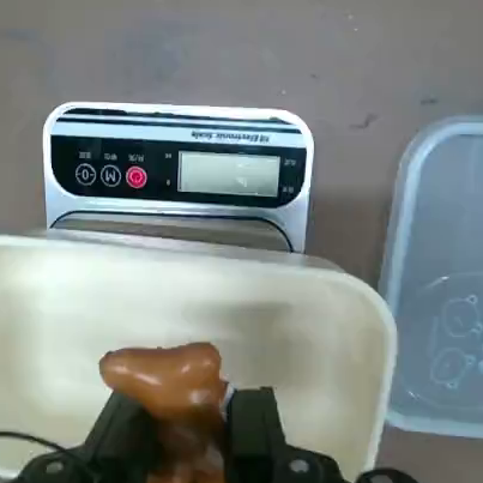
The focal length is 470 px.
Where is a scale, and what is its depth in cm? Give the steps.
Location: (164, 171)
Opposite edges: (44, 160), (309, 183)
Size in the image = √((309 - 44)² + (183 - 160)²) = 266 px
Real size ≈ 14.6 cm
Distance from the camera = focal length · real size / size in the image = 470 · 14.6 / 266 = 25.8 cm
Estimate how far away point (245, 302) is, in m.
0.232
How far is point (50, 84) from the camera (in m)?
0.263
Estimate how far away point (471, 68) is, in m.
0.244
